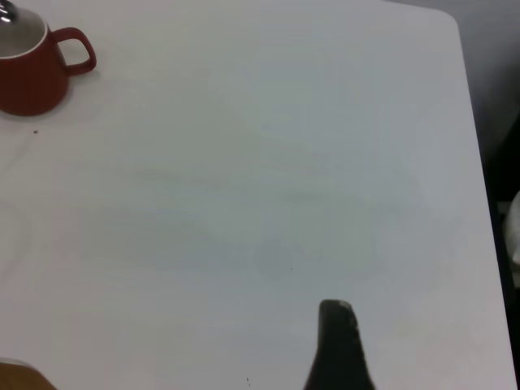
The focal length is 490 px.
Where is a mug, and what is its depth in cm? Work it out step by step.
Position in the image: (35, 75)
Endpoints: (48, 26), (48, 110)
Span in pixels = 110 - 26 = 84 px
True span ≈ 8.9 cm
Distance from the camera = focal length · true span / span in pixels = 490 · 8.9 / 84 = 51.9 cm
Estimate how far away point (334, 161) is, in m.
0.557
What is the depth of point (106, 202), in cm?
50.5
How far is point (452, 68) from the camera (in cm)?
64.7
